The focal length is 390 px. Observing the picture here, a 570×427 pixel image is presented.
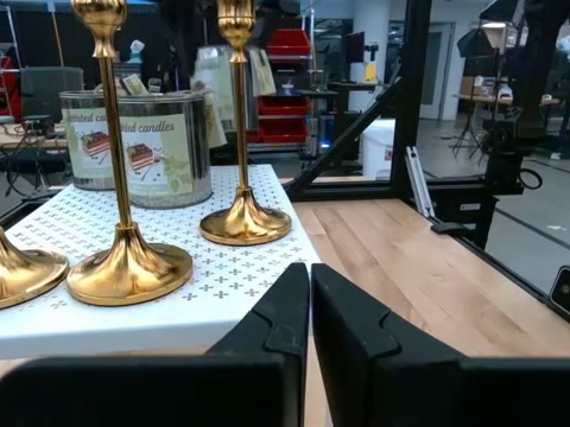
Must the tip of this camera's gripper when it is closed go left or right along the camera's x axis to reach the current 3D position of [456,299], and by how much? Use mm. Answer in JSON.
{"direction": "right", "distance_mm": 192}

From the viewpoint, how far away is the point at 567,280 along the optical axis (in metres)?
0.409

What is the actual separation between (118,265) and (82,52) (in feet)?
14.041

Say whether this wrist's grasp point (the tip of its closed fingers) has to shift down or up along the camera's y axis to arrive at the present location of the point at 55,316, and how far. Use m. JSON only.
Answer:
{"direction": "down", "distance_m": 0.028}

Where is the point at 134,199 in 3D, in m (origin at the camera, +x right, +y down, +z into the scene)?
(-0.127, -0.011, 0.321)

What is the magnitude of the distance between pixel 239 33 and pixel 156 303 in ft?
0.585

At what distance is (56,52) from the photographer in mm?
3677

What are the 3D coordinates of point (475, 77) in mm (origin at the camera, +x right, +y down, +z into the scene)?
(2320, -1657, 4734)

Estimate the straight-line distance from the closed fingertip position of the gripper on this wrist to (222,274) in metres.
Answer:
0.118

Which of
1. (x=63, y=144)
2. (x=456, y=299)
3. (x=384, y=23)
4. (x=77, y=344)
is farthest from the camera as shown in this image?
(x=384, y=23)

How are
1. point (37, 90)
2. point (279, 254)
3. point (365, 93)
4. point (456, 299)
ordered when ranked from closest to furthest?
point (279, 254), point (456, 299), point (37, 90), point (365, 93)

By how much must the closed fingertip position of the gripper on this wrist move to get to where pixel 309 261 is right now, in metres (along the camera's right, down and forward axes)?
(0.008, 0.009, 0.127)

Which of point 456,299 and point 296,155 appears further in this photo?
point 296,155

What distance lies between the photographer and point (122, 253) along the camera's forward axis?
19.7 cm

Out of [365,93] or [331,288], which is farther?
[365,93]

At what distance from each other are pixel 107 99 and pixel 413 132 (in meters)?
0.676

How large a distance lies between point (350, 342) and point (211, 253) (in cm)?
18.7

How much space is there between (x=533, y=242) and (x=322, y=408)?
9.075 feet

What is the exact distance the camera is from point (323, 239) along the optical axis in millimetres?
608

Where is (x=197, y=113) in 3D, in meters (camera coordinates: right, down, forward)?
(-0.073, -0.084, 0.321)

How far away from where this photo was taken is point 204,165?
34.4 cm

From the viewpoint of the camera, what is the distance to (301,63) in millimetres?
3556

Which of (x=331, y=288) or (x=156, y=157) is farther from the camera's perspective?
(x=156, y=157)

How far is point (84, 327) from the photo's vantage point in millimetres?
170

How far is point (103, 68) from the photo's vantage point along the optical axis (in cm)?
17.7

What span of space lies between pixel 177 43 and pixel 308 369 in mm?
358

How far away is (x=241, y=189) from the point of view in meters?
0.274
